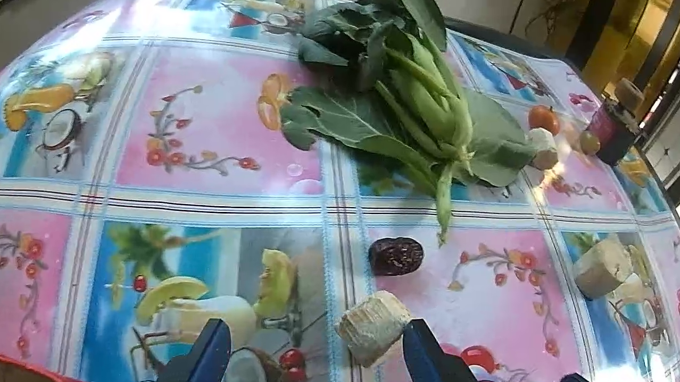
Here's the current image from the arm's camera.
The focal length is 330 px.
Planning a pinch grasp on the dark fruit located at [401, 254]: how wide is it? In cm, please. I'd say 1.7 cm.
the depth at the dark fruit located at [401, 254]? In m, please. It's roughly 0.146 m from the lens.
